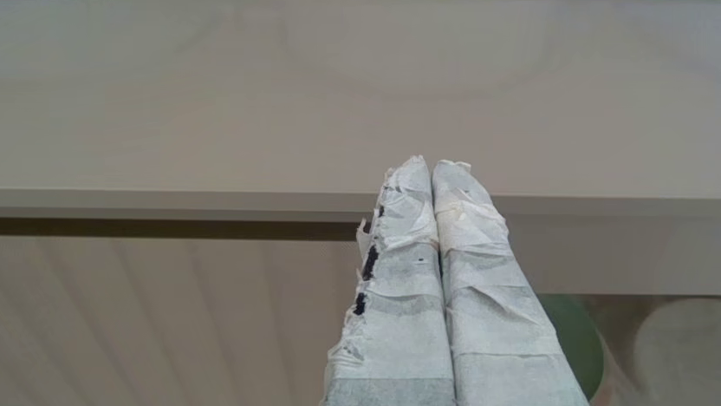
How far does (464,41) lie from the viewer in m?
0.412

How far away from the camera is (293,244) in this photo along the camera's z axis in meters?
0.306

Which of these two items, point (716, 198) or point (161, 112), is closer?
point (716, 198)

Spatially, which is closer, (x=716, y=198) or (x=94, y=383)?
(x=716, y=198)

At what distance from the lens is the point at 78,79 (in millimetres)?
374

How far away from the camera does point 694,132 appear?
332mm

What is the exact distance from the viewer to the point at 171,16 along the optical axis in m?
0.436

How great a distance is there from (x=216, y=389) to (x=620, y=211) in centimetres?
29.9

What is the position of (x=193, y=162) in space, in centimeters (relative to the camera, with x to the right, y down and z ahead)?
(-9.1, -2.2, 31.3)

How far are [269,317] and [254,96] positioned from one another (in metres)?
0.138

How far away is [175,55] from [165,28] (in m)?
0.043

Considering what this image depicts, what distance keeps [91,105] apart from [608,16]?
0.382 metres

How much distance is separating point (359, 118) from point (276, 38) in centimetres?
11.5

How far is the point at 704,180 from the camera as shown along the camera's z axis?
30.0 cm

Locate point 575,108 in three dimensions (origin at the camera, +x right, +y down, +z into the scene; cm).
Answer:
(13.4, -5.9, 35.0)

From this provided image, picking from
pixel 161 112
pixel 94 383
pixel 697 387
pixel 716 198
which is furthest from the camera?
pixel 697 387

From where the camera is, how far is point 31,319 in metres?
0.356

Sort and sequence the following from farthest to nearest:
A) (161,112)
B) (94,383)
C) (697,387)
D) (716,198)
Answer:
(697,387) > (94,383) > (161,112) > (716,198)

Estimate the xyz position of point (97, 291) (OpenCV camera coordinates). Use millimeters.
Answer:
(-154, 52, 338)

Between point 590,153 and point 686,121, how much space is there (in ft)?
0.258

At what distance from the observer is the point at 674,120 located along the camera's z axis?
341 millimetres

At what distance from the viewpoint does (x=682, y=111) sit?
0.349 meters

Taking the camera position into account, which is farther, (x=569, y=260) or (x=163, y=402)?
(x=163, y=402)
